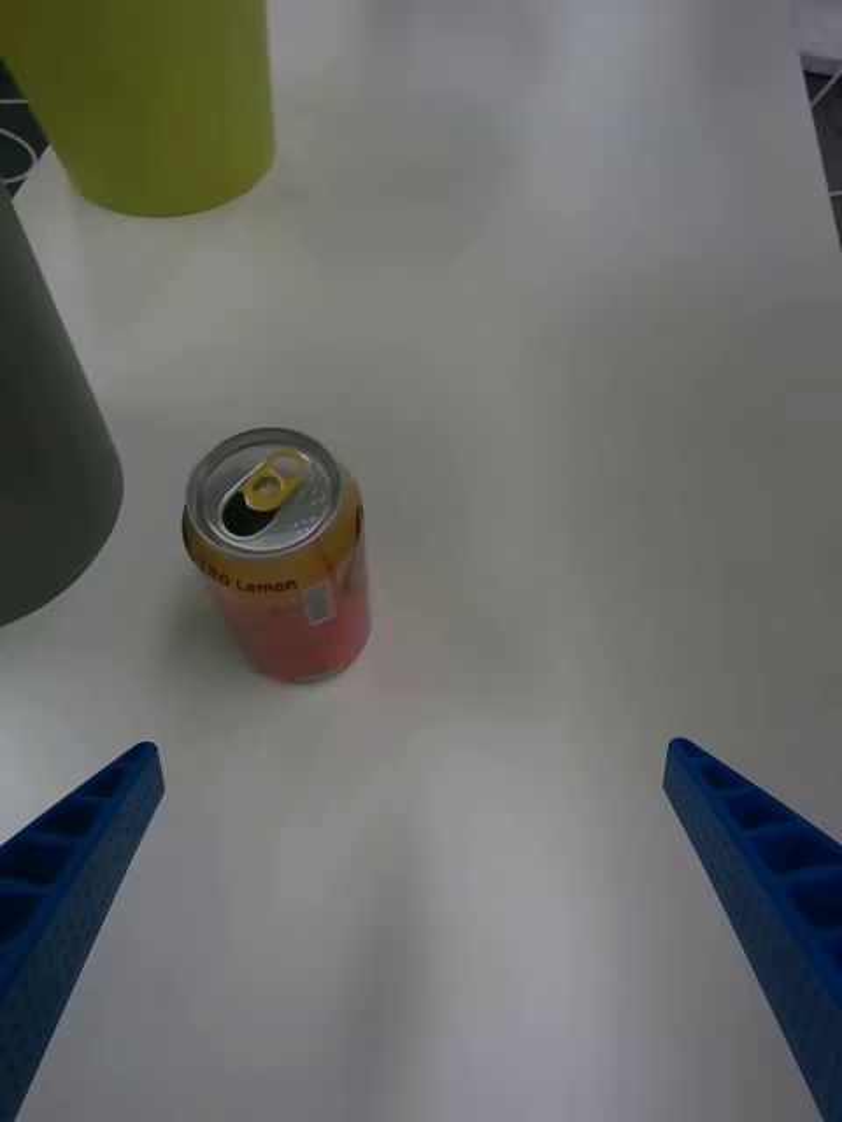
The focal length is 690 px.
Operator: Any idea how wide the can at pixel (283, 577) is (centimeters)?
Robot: Approximately 6.2 cm
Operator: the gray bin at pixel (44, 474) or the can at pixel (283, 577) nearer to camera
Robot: The can
